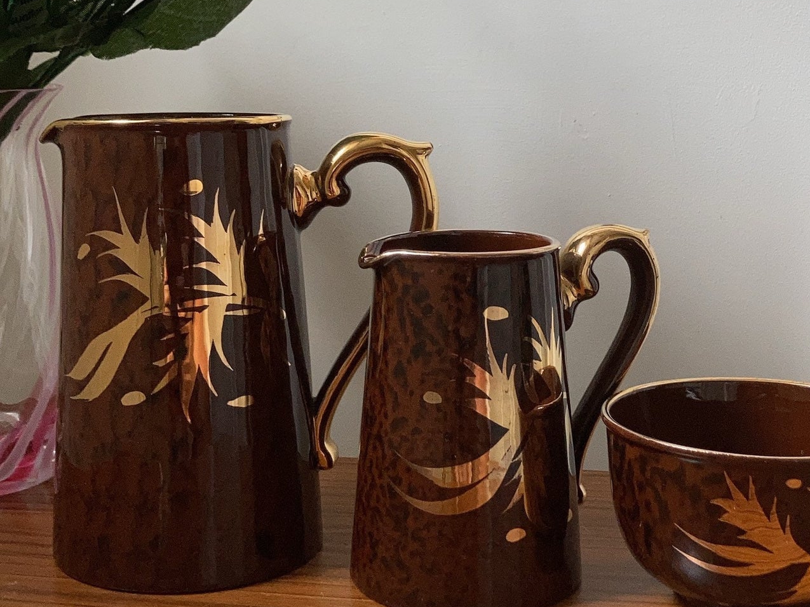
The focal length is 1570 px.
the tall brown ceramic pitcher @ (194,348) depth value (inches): 22
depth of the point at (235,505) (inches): 22
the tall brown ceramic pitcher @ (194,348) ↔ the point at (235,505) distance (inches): 2
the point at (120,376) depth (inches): 22
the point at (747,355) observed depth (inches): 28
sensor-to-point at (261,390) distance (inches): 22
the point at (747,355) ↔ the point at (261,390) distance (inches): 10
